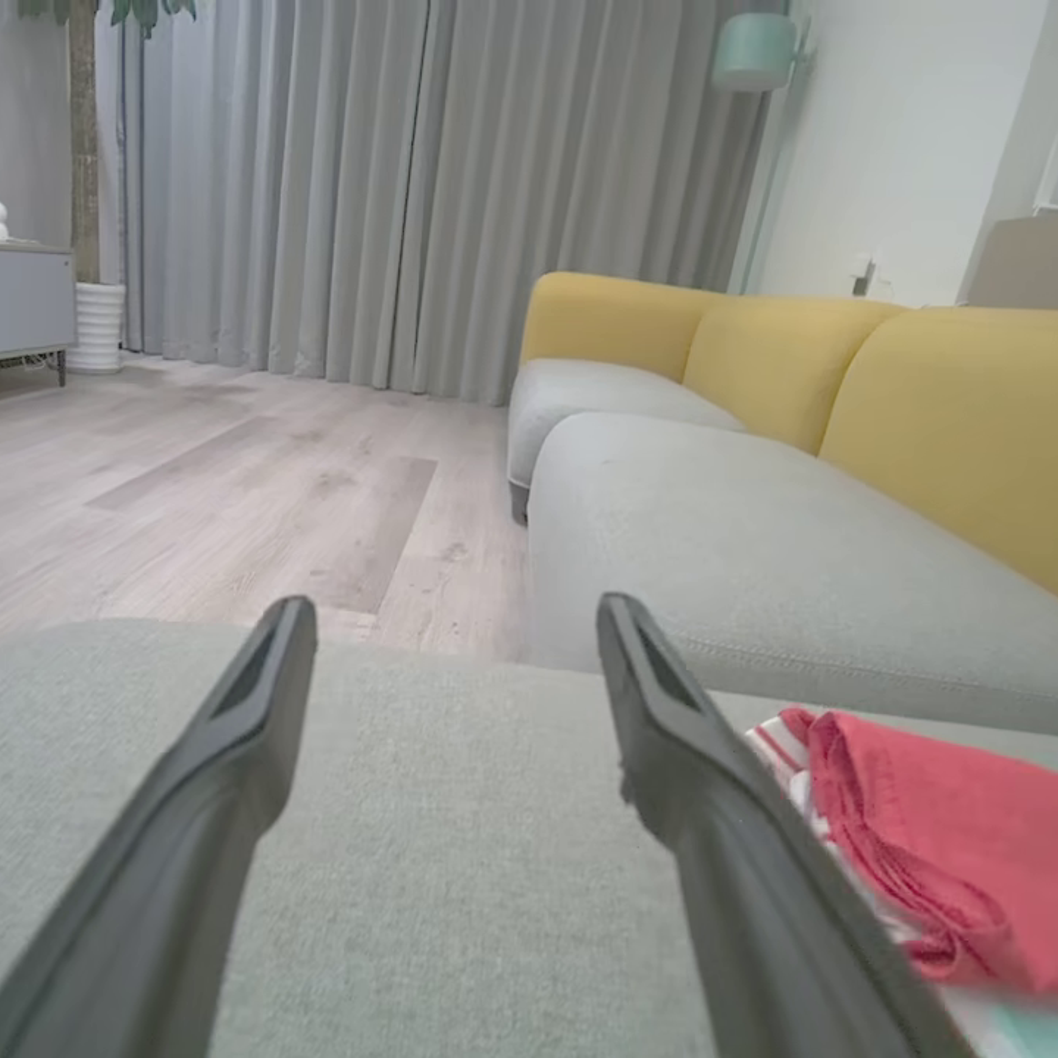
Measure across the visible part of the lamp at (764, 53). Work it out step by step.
Physical size ~ 29.6 cm
Edge pixels: (716, 50), (797, 55)
Apparent size = sqrt((797 - 716)**2 + (55 - 50)**2) = 81 px
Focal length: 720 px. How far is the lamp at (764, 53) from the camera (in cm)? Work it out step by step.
Distance = focal length * physical size / apparent size = 720 * 29.6 / 81 = 263.1 cm
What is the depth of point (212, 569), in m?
1.362
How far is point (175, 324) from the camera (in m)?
3.615
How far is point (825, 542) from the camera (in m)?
0.774
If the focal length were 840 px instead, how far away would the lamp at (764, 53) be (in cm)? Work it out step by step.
Distance = focal length * physical size / apparent size = 840 * 29.6 / 81 = 307.0 cm
